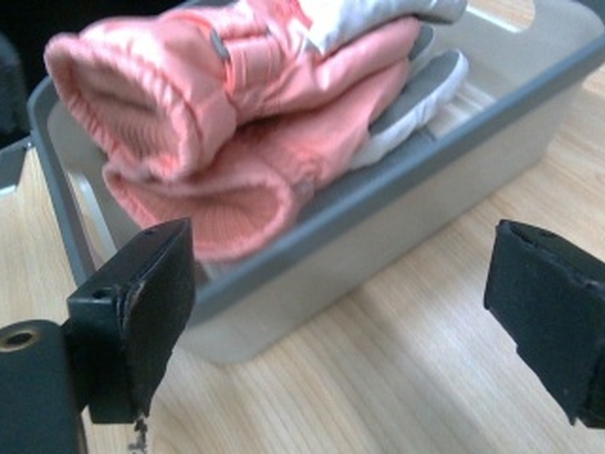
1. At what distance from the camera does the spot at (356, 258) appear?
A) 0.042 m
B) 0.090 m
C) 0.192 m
C) 0.192 m
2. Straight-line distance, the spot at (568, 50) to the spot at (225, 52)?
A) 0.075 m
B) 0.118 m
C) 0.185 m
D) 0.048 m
C) 0.185 m
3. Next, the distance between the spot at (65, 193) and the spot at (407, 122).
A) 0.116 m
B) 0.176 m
B) 0.176 m
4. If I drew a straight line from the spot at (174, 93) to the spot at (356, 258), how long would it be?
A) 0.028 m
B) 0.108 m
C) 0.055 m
B) 0.108 m
